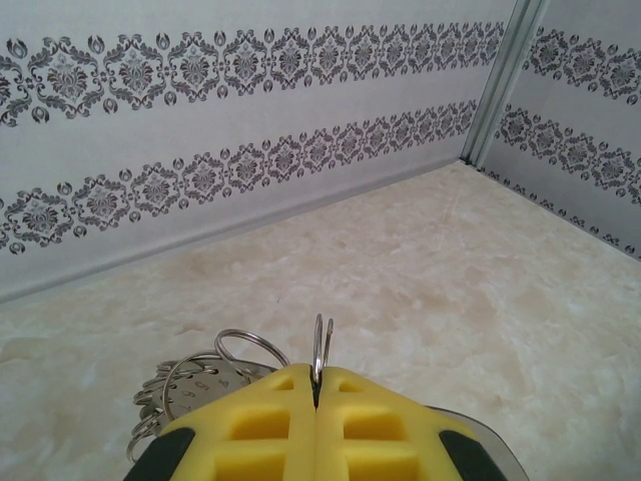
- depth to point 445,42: 0.618 m
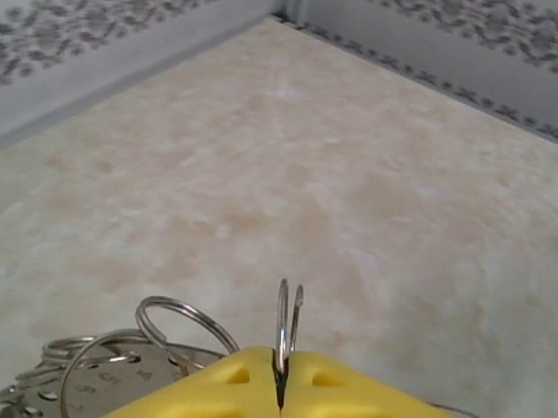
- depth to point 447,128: 0.609 m
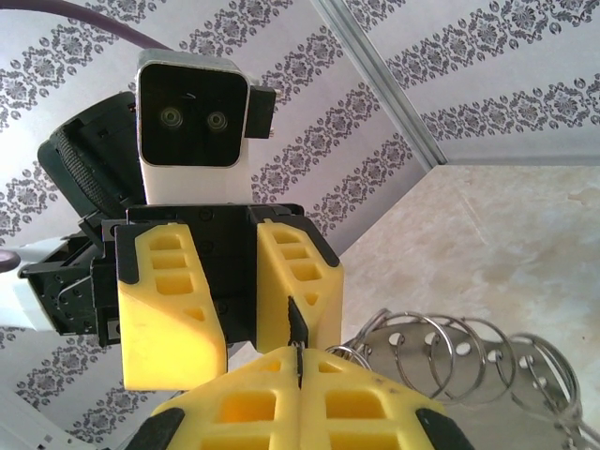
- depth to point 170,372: 0.104 m
